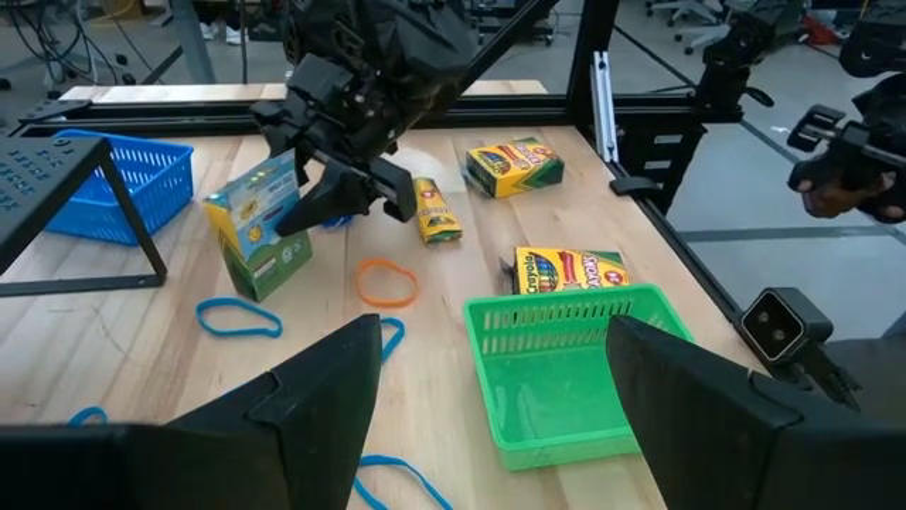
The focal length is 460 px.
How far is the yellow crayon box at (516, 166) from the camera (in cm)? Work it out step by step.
Actual size ~ 11.3 cm
Edge pixels: (468, 177), (559, 158)
Size in pixels = sqrt((559 - 468)**2 + (177 - 158)**2) = 93 px
Distance = focal length * actual size / size in pixels = 460 * 11.3 / 93 = 55.9 cm
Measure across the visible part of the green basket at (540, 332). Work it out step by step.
Actual size ~ 11.3 cm
Edge pixels: (574, 292), (597, 456)
Size in pixels = sqrt((597 - 574)**2 + (456 - 292)**2) = 166 px
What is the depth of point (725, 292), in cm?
43.0
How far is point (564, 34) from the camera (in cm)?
366.0
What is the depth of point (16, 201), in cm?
24.9
